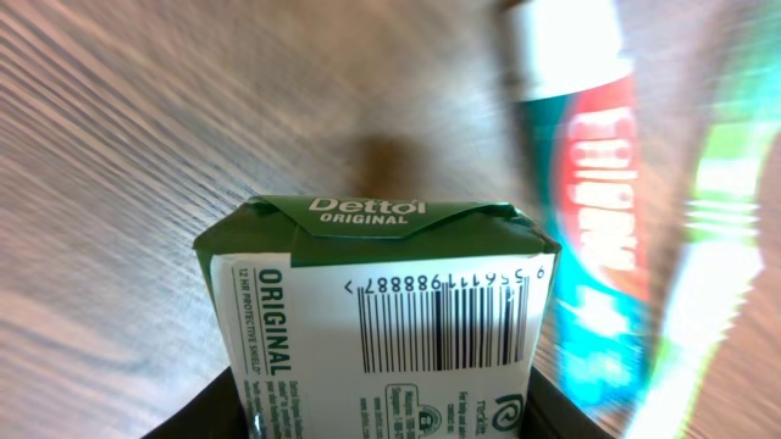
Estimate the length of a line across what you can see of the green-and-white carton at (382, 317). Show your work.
True size: about 4.7 cm
Endpoints: (218, 316), (541, 319)
Size in the image = sqrt((541 - 218)^2 + (319 - 316)^2) = 323 px
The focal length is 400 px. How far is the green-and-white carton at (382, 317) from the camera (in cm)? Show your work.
Depth = focal length * true size / size in the image = 400 * 4.7 / 323 = 5.8 cm
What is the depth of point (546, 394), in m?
0.069
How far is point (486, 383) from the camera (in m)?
0.062
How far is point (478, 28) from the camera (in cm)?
10.9
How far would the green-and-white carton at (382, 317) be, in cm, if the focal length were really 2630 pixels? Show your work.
Depth = focal length * true size / size in the image = 2630 * 4.7 / 323 = 38.3 cm
